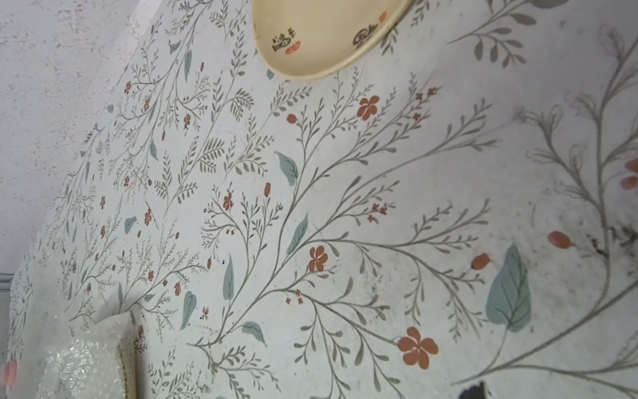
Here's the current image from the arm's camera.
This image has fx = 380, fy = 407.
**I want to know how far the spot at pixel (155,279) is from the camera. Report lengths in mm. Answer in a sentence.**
The spot at pixel (155,279) lies at roughly 366 millimetres from the camera.

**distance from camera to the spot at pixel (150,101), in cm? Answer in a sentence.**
In this image, the depth of the spot at pixel (150,101) is roughly 44 centimetres.

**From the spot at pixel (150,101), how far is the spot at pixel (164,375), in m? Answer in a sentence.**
The spot at pixel (150,101) and the spot at pixel (164,375) are 0.29 metres apart.

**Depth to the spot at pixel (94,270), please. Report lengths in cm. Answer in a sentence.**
The spot at pixel (94,270) sits 47 centimetres from the camera.

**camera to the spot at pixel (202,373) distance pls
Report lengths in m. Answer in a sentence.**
The spot at pixel (202,373) lies at roughly 0.29 metres from the camera.

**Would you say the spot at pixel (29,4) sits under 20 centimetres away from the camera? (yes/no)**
No

